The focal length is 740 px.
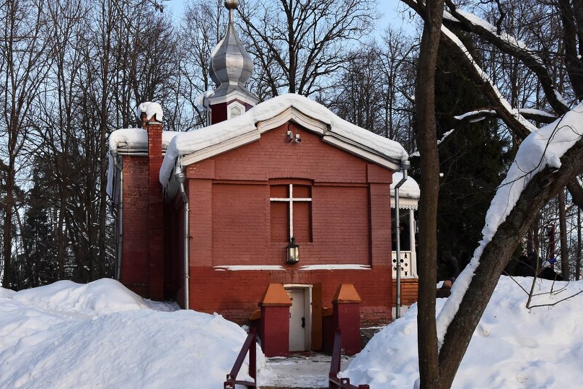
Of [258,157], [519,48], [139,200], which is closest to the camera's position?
[519,48]

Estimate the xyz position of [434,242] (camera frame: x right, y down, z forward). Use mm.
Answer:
(1289, 430, 6773)

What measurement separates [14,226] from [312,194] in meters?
27.0

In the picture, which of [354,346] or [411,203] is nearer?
[354,346]

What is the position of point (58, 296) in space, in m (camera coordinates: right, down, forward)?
(-5.93, 2.61, 18.59)

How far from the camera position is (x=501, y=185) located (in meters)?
7.08

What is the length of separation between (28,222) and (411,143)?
952 inches

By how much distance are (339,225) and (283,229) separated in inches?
54.6

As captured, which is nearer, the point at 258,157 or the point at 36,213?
the point at 258,157

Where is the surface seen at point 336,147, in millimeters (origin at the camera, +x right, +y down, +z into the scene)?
(1105, -1155, 18357)

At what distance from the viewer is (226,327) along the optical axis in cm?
1300

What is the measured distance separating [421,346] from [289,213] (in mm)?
11376

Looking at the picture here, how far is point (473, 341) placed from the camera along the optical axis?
36.4ft

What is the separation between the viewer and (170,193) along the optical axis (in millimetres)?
20004

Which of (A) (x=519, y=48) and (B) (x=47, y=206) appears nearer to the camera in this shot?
(A) (x=519, y=48)

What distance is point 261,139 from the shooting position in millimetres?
17942

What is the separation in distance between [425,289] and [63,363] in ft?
22.6

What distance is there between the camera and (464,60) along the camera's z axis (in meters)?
12.5

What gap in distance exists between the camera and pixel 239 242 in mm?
17613

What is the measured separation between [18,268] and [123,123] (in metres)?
17.8

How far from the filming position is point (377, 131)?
1476 inches

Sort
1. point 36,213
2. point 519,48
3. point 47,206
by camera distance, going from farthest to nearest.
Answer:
1. point 36,213
2. point 47,206
3. point 519,48

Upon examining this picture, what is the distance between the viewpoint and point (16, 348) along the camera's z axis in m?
12.9
